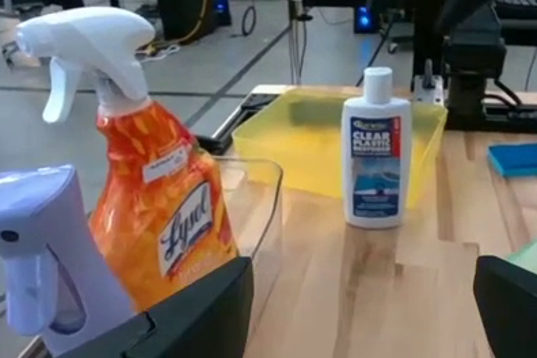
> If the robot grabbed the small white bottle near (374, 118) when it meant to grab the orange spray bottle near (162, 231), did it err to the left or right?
Right
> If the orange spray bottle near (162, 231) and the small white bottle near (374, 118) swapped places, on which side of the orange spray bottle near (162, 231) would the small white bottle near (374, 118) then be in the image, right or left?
Left
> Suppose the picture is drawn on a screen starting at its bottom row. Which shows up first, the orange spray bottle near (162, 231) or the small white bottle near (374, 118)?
The orange spray bottle
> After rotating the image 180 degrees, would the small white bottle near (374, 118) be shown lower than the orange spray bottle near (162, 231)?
Yes
